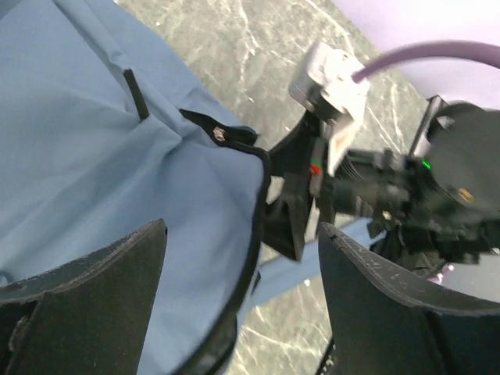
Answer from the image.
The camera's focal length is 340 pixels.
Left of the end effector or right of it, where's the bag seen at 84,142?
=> left
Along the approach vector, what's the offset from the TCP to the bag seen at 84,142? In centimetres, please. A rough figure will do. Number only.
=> 15
